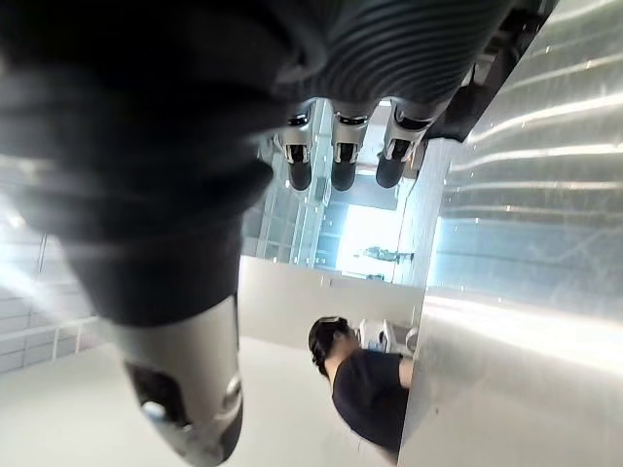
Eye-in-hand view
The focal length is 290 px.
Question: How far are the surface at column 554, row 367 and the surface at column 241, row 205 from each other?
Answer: My estimate is 197 mm.

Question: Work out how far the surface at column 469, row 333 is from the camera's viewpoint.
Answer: Somewhere near 260 mm.

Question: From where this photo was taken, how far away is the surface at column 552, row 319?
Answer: The depth is 170 mm.

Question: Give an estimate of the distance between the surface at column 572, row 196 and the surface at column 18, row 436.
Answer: Estimated: 1933 mm.

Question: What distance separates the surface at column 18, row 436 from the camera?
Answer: Estimated at 1219 mm.

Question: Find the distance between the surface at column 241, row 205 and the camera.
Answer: It's about 58 mm away.

